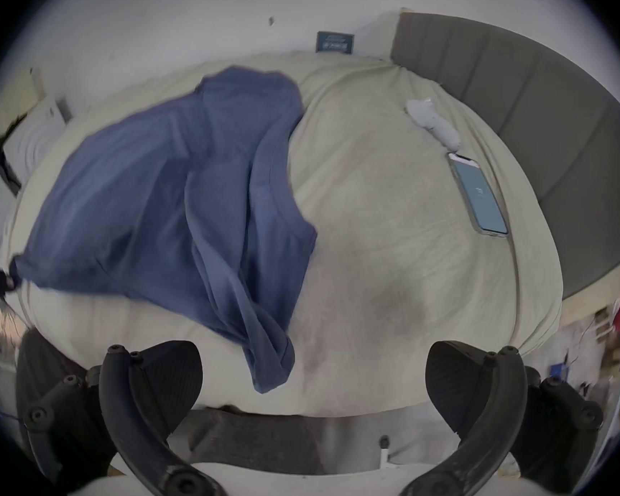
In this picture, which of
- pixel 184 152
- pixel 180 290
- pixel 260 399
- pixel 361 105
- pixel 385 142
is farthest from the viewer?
pixel 361 105

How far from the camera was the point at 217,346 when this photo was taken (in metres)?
0.132

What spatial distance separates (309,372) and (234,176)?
0.647ft

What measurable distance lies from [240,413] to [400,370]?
128 millimetres

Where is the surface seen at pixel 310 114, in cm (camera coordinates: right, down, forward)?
(0.1, -20.1, 26.5)

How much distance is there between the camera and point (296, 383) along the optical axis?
0.127 m

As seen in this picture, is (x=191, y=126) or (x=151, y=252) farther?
(x=191, y=126)

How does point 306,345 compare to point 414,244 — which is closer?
point 306,345

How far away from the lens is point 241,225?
17.5 cm

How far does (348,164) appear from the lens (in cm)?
21.6

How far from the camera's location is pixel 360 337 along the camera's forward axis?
139mm

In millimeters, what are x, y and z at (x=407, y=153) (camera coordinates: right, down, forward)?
(131, -127, 236)

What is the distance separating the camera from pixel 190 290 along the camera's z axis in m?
0.148

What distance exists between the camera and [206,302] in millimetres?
146

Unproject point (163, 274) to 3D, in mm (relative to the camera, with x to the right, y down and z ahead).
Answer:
(-129, 23, 150)

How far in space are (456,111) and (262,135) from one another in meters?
0.409

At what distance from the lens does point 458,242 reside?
0.178 m

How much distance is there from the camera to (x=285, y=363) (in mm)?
130

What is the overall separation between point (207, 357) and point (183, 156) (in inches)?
9.24

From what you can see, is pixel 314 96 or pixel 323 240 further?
pixel 314 96

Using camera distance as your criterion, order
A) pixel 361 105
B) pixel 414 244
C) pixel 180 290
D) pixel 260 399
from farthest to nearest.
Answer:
1. pixel 361 105
2. pixel 414 244
3. pixel 180 290
4. pixel 260 399

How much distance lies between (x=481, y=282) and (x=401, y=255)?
10.0cm

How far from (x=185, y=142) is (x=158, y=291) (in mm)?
209
